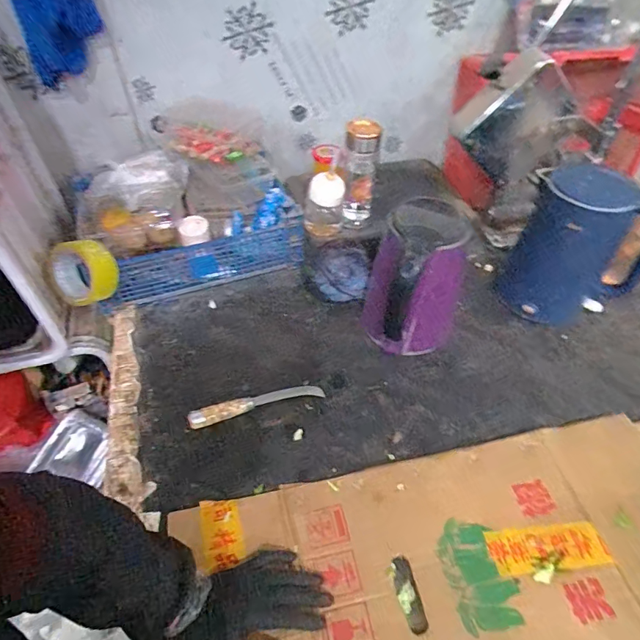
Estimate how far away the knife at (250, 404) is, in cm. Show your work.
Edges: (187, 421), (321, 388)
Real span across the view ≈ 21.2 cm
Span in the image = √((321 − 187)² + (421 − 388)²) = 138 px
Focal length ≈ 440 px
Depth = focal length × real span ÷ span in the image = 440 × 21.2 ÷ 138 = 67.6 cm
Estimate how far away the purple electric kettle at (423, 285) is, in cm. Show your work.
Edges: (434, 197), (398, 354)
Real span across the view ≈ 25.8 cm
Span in the image = √((434 − 398)² + (354 − 197)²) = 161 px
Depth = focal length × real span ÷ span in the image = 440 × 25.8 ÷ 161 = 70.5 cm
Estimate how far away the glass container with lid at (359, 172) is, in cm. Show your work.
Edges: (364, 119), (355, 227)
Real span across the view ≈ 20.6 cm
Span in the image = √((364 − 355)² + (227 − 119)²) = 108 px
Depth = focal length × real span ÷ span in the image = 440 × 20.6 ÷ 108 = 83.9 cm
